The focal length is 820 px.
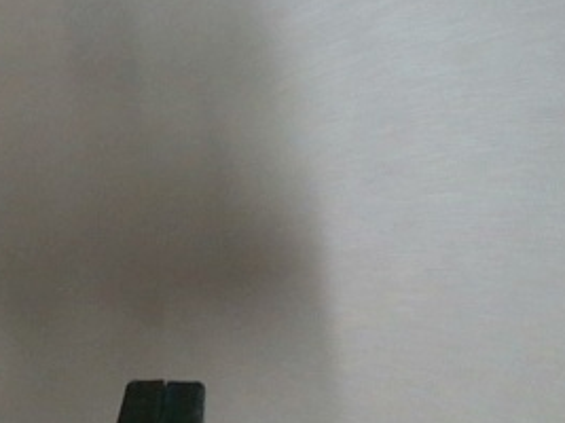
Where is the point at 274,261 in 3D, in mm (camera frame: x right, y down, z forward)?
(-2, 11, 196)

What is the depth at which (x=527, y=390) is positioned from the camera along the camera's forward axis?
206 millimetres

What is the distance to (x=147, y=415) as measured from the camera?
149 mm

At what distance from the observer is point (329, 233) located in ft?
0.641

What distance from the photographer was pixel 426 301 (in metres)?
0.200

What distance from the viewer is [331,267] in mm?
197

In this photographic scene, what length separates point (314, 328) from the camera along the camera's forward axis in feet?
0.656

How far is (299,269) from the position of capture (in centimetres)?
19.7

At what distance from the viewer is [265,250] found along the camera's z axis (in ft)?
0.641

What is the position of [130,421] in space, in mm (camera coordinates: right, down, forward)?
(-27, 36, 146)

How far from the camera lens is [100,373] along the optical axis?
0.653ft

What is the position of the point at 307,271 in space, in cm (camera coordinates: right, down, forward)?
(0.6, 1.4, 19.7)

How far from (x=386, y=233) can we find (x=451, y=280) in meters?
0.019
